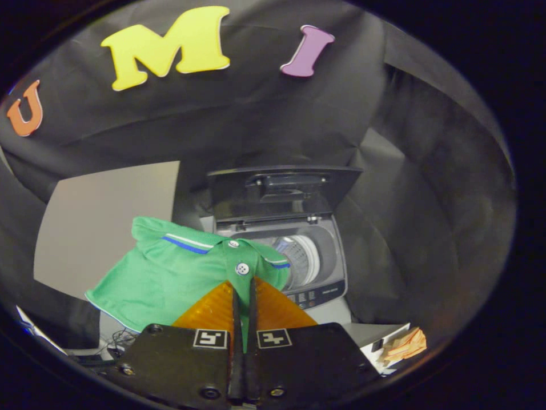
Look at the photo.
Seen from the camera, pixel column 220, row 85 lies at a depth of 17.5 in.
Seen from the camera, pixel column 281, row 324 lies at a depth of 3.0 in.
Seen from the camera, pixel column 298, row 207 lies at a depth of 19.4 in.
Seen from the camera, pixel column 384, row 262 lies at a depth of 30.9 in.
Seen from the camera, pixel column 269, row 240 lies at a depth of 21.6 in.
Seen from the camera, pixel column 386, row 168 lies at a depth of 26.8 in.
